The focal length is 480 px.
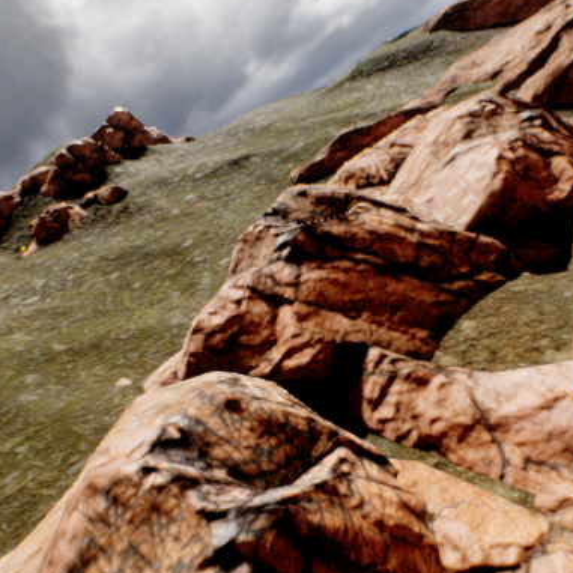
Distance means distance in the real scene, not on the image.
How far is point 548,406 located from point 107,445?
45.7 feet

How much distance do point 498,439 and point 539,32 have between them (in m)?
51.1

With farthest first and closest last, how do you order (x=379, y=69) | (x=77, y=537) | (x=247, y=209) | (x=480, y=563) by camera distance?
(x=379, y=69) > (x=247, y=209) > (x=480, y=563) > (x=77, y=537)

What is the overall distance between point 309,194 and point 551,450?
60.0 ft

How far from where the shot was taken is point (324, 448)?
46.8ft

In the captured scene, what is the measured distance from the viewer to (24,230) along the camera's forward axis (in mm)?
64852

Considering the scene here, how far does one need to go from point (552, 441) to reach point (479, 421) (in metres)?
2.39

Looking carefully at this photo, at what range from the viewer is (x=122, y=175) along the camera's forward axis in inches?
2659

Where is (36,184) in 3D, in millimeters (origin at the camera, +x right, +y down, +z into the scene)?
(-34092, -13454, 69571)

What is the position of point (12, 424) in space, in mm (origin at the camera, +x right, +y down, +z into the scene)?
(-15010, 7693, 26071)

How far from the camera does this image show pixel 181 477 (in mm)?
11627

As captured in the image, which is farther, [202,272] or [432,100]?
[432,100]

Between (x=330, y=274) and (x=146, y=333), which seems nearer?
(x=330, y=274)

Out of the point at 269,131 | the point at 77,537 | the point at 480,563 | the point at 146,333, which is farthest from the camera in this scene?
the point at 269,131

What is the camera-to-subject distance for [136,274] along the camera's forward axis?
4250 centimetres

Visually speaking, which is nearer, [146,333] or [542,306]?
[542,306]

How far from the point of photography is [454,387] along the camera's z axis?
17.1 metres

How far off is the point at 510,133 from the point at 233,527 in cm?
2766

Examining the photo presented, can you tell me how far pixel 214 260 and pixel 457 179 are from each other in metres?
19.2

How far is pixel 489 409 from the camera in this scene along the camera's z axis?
52.0ft

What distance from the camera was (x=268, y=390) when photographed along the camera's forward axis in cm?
1626

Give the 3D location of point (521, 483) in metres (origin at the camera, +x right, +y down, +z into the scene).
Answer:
(7.33, 6.16, 14.10)

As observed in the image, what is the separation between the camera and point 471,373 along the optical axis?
17841 millimetres
